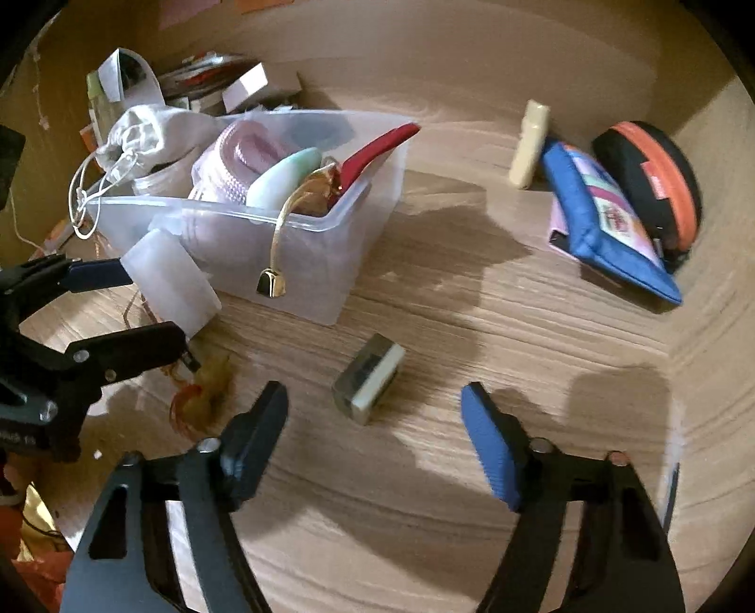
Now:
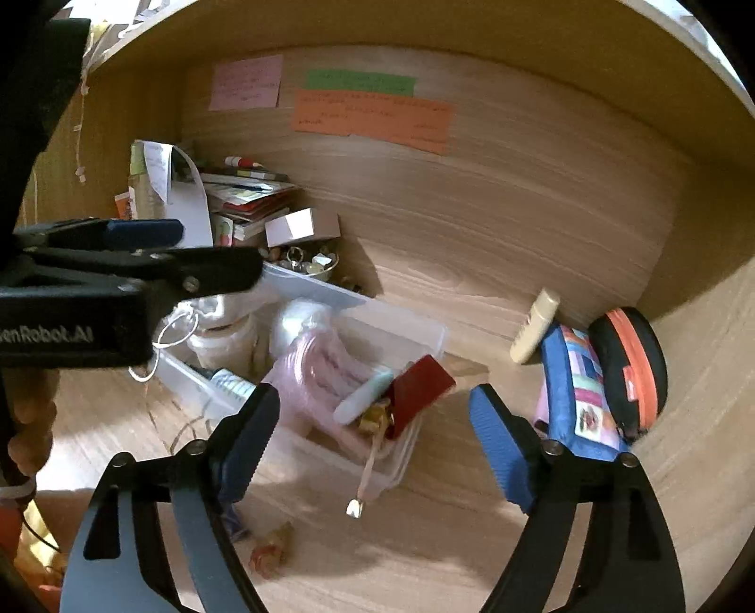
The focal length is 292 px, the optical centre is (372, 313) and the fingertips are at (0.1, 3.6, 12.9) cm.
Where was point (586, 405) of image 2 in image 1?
[609, 203]
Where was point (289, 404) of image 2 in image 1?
[211, 190]
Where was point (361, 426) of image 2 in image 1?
[299, 197]
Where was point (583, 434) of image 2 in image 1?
[612, 233]
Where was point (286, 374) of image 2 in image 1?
[206, 160]
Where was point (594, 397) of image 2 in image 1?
[616, 199]
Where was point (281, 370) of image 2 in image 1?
[202, 159]
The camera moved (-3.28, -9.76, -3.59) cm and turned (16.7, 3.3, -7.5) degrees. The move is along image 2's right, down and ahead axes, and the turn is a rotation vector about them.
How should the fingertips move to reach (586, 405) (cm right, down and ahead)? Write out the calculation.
In image 1: (609, 203)
Lens distortion: too large to triangulate
Depth by eye ≈ 20.9 cm
Right of the camera ≈ 20.1 cm
Down from the camera ≈ 8.7 cm
From the fingertips = (right, down, depth) − fingertips = (20.1, 8.7, 20.9) − (0.1, 3.6, 12.9) = (20.0, 5.1, 8.0) cm
If I closed now, would that point be between the fingertips? no
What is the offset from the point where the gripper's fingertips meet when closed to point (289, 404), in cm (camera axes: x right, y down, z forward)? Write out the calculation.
In image 1: (211, 190)
Lens distortion: too large to triangulate
Depth by eye ≈ 17.7 cm
Right of the camera ≈ -5.4 cm
Down from the camera ≈ 5.9 cm
From the fingertips = (right, down, depth) − fingertips = (-5.4, 5.9, 17.7) − (0.1, 3.6, 12.9) = (-5.5, 2.3, 4.8) cm
If I closed now, would that point be between the fingertips? no
